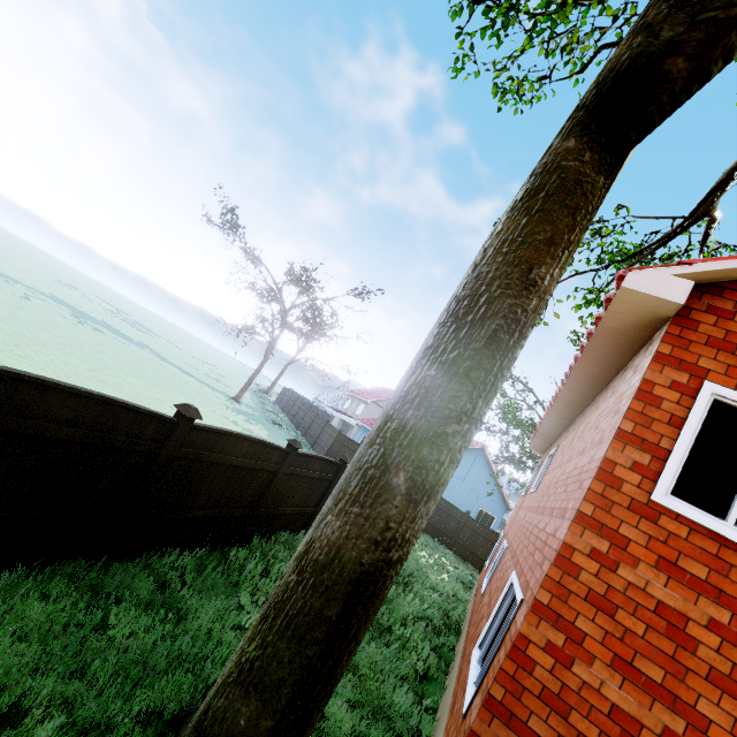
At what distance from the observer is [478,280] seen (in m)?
2.34

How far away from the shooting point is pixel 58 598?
169 inches

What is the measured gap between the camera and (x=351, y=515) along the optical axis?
88.0 inches

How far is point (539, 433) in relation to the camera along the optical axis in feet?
41.7

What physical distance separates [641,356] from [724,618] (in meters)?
2.86

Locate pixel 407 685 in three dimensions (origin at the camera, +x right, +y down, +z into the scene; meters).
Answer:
(0.66, 5.42, 6.30)

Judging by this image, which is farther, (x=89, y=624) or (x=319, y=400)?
(x=319, y=400)

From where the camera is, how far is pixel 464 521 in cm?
2069

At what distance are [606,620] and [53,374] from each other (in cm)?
1437

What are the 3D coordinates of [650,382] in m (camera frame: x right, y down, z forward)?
(3.11, 0.16, 4.07)

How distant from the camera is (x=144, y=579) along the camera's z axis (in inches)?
211

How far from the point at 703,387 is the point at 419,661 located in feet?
24.1

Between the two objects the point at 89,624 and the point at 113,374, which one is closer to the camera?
the point at 89,624

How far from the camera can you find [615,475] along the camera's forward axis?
389cm

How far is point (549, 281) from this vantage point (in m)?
2.29

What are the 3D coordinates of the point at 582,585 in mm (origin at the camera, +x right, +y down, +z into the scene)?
(2130, 2164, 3674)

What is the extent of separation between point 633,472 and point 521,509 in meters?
8.66

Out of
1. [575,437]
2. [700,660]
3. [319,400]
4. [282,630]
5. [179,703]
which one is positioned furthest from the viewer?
[319,400]

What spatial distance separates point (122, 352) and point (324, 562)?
75.6 ft

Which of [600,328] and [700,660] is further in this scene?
[600,328]

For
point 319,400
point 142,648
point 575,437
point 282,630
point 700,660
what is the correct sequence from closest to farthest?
point 282,630 → point 700,660 → point 142,648 → point 575,437 → point 319,400

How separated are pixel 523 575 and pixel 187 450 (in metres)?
5.08

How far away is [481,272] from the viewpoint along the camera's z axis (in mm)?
2357
